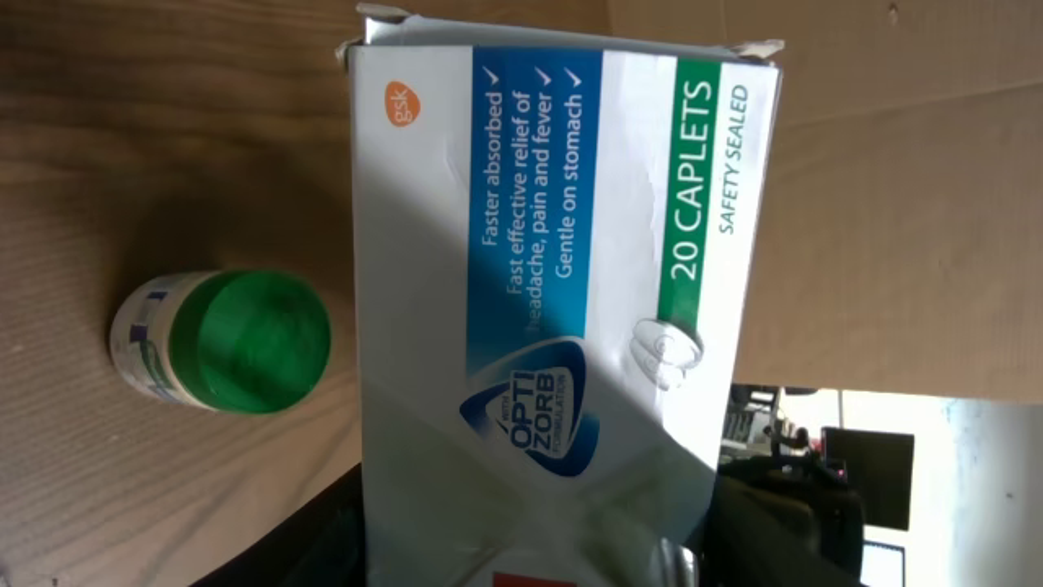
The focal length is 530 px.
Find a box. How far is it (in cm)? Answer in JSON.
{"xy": [559, 149], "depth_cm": 6.5}
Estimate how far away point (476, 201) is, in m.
0.067
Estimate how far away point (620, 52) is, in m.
0.063
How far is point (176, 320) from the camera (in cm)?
22.2
